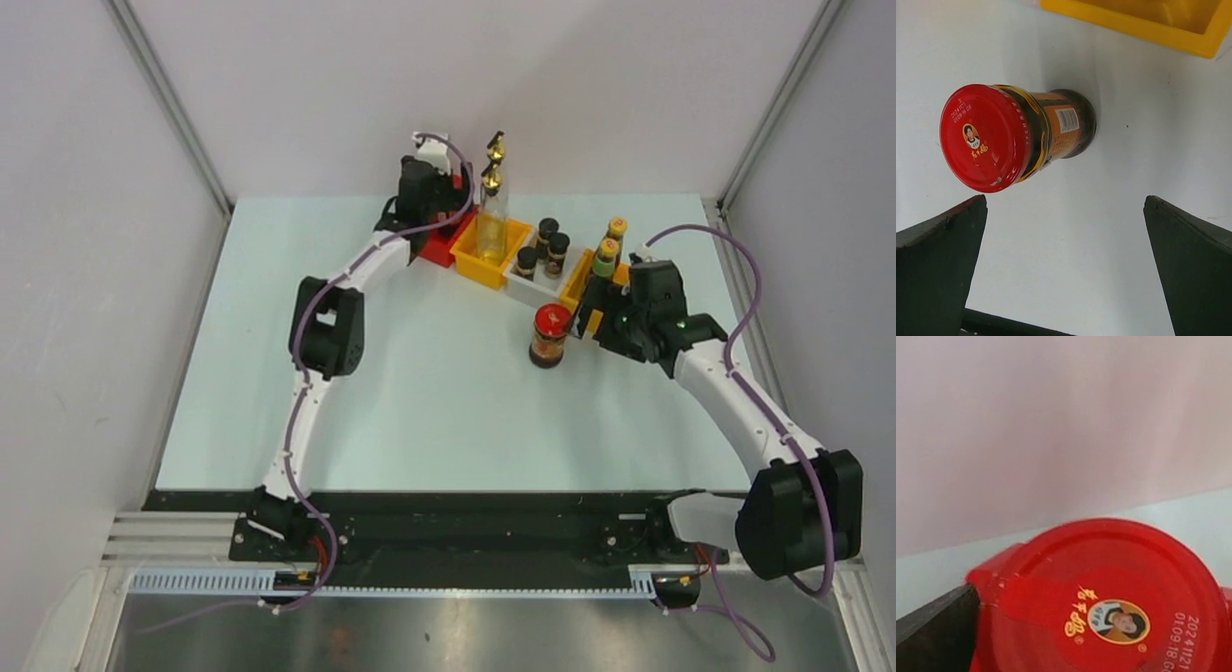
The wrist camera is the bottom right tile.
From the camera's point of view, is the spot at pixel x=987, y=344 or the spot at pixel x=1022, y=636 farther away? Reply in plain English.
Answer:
Of the spot at pixel x=1022, y=636 and the spot at pixel x=987, y=344, the more distant from the viewpoint is the spot at pixel x=987, y=344.
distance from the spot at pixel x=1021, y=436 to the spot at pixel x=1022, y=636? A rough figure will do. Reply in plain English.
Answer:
Measured in 3D, the distance from the spot at pixel x=1021, y=436 to the spot at pixel x=1022, y=636 is 12 cm.
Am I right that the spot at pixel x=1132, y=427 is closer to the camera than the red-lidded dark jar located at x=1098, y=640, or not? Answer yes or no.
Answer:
no
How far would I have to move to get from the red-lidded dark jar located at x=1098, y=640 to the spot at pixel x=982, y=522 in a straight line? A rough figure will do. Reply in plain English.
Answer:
Taking depth into account, the red-lidded dark jar located at x=1098, y=640 and the spot at pixel x=982, y=522 are 17 cm apart.
